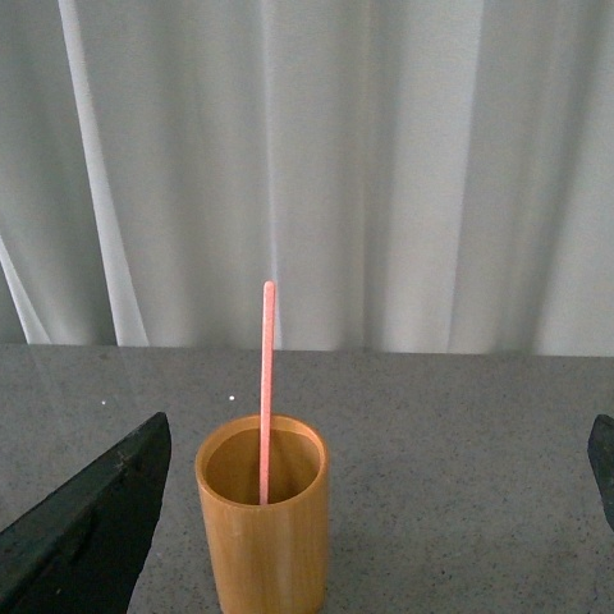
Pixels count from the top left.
Operator: I'm trying to aim at the holder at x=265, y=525 — tell me the sideways and up/down shift. Measure in cm. Count left and up as positive.
Robot: (+4.4, -17.7)
Operator: Whether the chopstick is to the gripper's right. True or false?
Robot: false
Operator: What distance is the holder from the camera at, in cm?
Robot: 28.6
